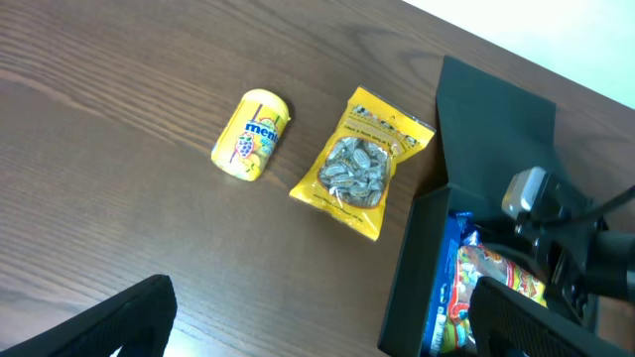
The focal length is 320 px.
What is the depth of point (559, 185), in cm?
26.2
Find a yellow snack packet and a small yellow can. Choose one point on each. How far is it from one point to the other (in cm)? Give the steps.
Yellow snack packet: pixel (380, 135), depth: about 38.7 cm
Small yellow can: pixel (252, 132), depth: about 33.3 cm
Gap across the image: about 14.2 cm
Depth gap = 38.7 - 33.3 = 5.4 cm
Distance = sqrt(gap across the image^2 + depth gap^2) = sqrt(14.2^2 + 5.4^2) = 15.2 cm
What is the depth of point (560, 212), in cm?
25.8
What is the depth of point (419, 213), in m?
0.392
